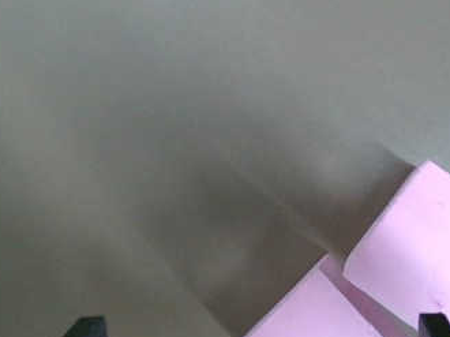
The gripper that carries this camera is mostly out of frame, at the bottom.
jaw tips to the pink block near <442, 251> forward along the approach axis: 5.2 cm
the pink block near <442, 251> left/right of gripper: right
